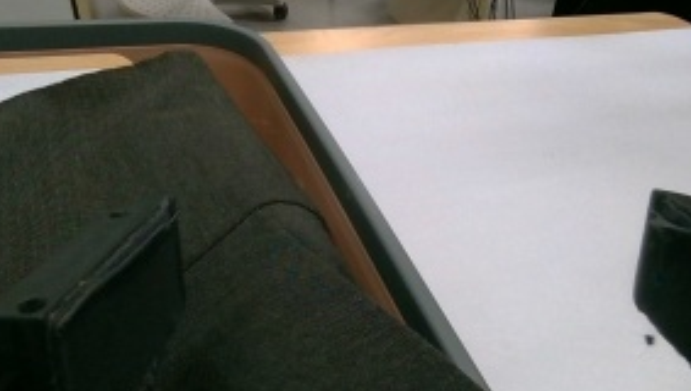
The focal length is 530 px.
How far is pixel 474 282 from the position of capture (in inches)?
9.93

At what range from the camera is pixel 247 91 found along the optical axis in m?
0.235

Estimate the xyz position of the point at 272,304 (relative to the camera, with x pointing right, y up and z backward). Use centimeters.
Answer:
(-1.5, -2.2, -10.9)

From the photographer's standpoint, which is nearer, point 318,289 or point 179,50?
point 318,289

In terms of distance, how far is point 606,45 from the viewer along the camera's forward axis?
516 millimetres

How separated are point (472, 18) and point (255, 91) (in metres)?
1.636

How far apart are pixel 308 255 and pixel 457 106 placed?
293 millimetres

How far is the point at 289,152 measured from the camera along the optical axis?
19.6cm

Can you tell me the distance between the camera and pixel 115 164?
172 millimetres

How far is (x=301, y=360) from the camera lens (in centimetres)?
9.6

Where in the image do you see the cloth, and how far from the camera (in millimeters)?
[18,174], 166 millimeters

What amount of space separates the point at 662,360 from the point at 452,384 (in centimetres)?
18.7

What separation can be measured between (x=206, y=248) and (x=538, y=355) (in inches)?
6.15

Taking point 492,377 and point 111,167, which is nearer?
point 111,167

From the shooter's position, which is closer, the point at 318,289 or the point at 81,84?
the point at 318,289

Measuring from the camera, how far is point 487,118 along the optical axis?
0.377 m

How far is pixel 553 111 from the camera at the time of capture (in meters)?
0.395

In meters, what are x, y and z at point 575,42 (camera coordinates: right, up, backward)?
(0.225, 0.150, -0.512)
